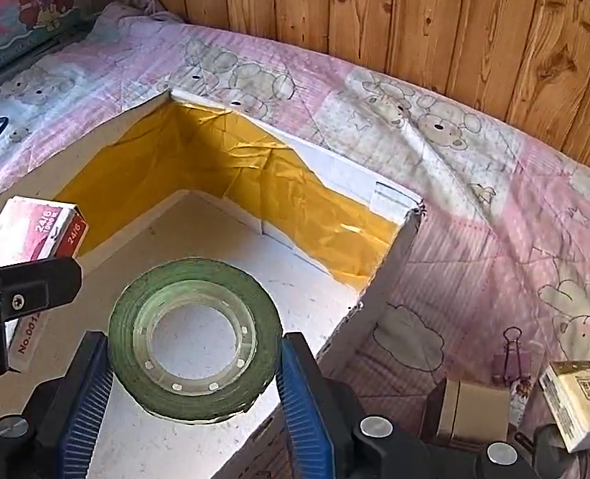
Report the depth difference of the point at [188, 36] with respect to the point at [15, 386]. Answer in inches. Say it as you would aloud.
Fourteen inches
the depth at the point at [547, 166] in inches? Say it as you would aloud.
Nineteen inches
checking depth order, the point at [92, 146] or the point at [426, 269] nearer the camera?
The point at [92, 146]
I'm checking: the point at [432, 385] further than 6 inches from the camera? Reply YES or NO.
YES
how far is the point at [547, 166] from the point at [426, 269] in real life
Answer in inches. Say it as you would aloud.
Ten inches
